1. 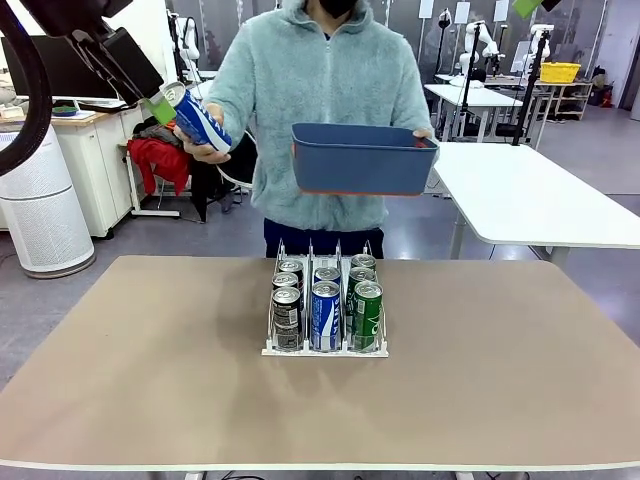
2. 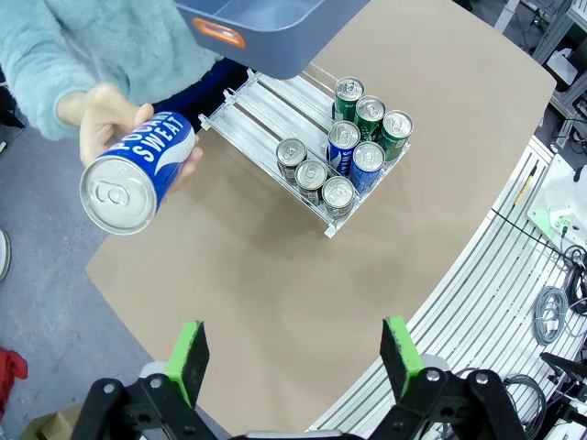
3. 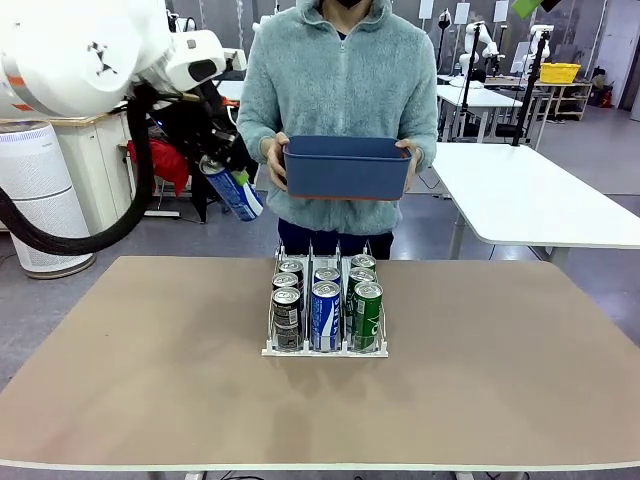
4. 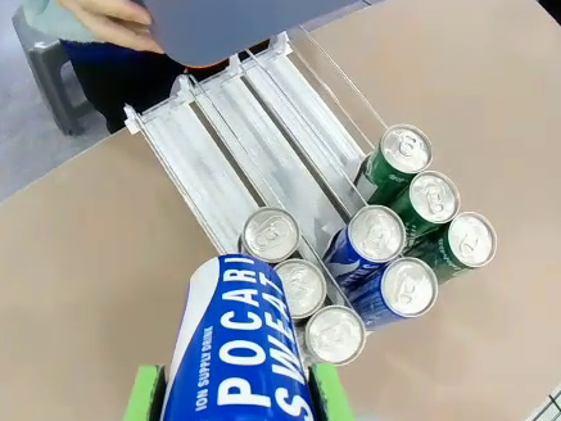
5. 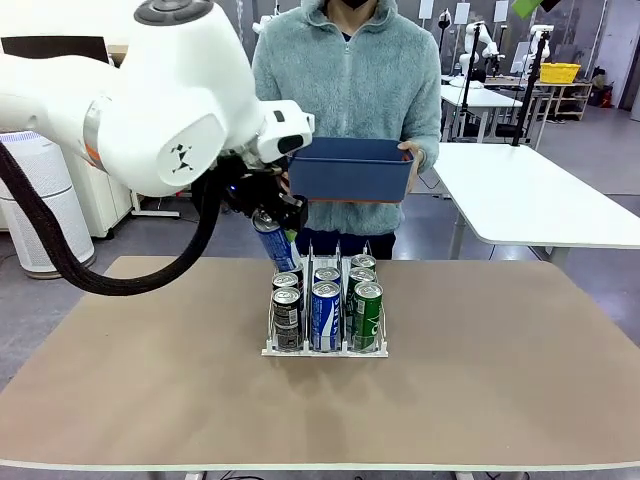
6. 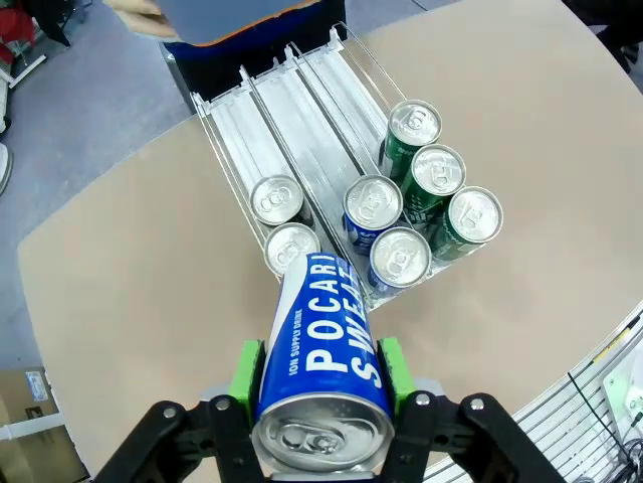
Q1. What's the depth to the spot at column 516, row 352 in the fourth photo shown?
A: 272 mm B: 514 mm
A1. B

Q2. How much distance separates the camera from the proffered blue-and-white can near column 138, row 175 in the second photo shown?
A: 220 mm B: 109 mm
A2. A

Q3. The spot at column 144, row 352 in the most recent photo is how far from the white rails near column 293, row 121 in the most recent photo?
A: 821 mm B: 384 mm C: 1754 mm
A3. B

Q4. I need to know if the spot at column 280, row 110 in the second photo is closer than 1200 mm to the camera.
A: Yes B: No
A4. A

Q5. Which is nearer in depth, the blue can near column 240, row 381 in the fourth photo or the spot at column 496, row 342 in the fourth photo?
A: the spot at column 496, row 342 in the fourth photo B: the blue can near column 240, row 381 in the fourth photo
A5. B

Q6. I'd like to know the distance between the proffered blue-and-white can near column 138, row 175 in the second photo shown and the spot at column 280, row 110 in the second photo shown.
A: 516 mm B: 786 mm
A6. A

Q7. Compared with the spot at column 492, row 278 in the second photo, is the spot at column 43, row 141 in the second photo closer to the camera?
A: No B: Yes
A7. A

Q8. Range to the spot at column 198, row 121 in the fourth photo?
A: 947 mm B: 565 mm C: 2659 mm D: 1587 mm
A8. B

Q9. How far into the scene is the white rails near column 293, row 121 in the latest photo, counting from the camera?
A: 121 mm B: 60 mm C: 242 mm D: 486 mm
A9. D

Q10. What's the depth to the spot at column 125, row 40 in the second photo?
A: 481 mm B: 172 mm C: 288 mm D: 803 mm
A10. A

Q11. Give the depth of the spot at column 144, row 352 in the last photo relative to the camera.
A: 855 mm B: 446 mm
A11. B

